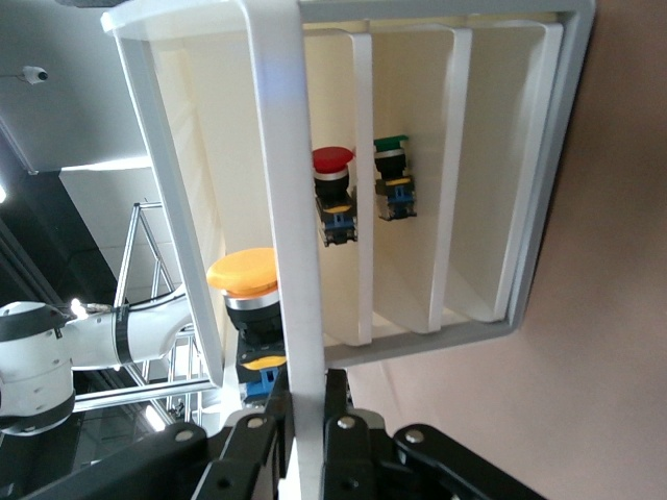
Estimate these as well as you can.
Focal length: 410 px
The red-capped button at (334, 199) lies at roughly 331 millimetres from the camera.
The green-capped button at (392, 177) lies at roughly 379 millimetres from the camera.
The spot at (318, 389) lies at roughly 136 millimetres from the camera.
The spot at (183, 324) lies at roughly 631 millimetres from the camera.
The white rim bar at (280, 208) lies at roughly 111 millimetres from the camera.
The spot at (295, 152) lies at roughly 105 millimetres from the camera.
